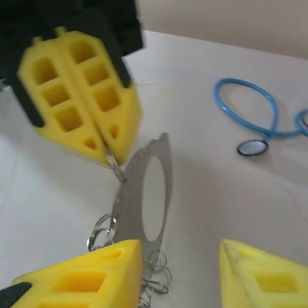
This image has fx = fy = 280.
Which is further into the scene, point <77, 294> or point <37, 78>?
Point <37, 78>
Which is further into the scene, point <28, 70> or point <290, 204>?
Point <290, 204>
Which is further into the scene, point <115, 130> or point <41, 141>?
Point <41, 141>
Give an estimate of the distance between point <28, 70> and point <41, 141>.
0.249 m
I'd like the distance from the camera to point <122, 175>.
0.142 m
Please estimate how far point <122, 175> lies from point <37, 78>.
0.059 m
